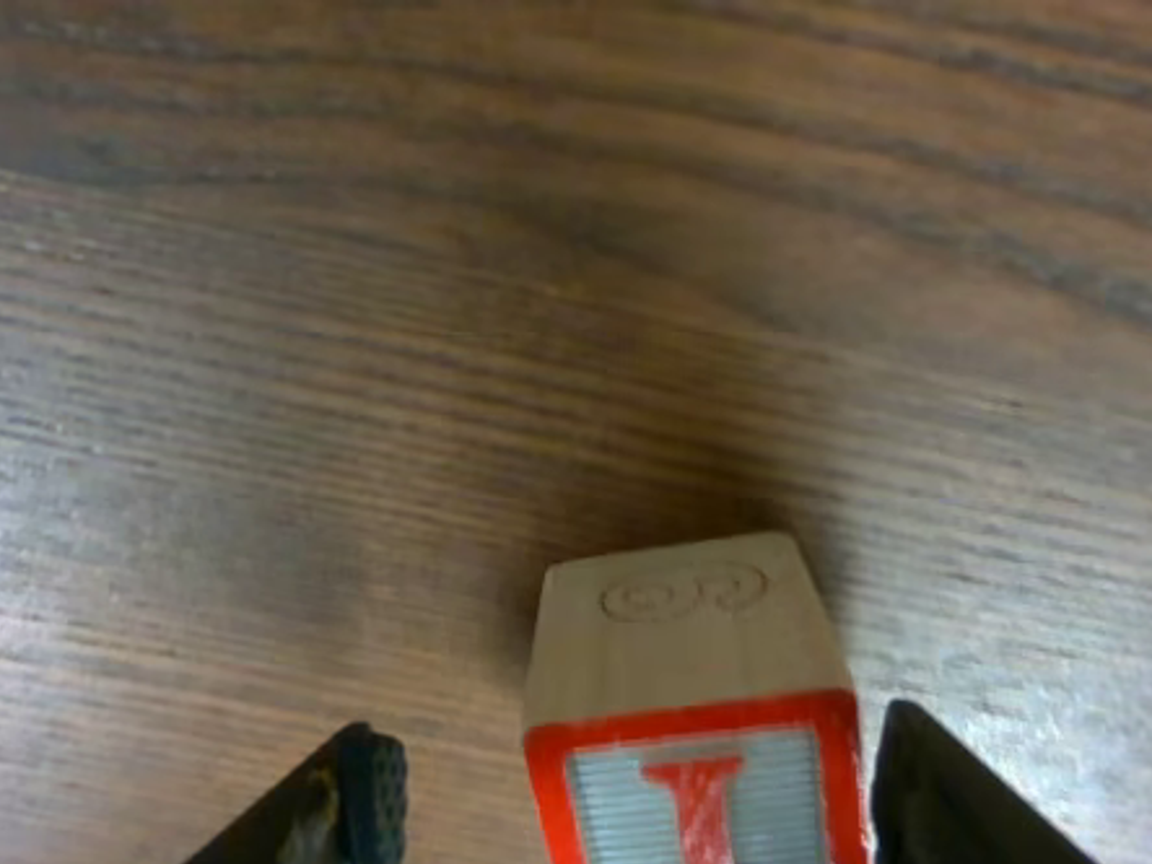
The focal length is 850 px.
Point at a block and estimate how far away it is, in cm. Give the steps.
Pixel: (691, 691)
Edges: (525, 746), (856, 727)
Apparent span = √((856 - 525)² + (746 - 727)²) = 332 px
Real span ≈ 3.0 cm
Distance = focal length × real span / apparent span = 850 × 3.0 / 332 = 7.7 cm
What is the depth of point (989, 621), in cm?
10.3
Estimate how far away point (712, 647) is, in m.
0.08
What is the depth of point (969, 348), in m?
0.09
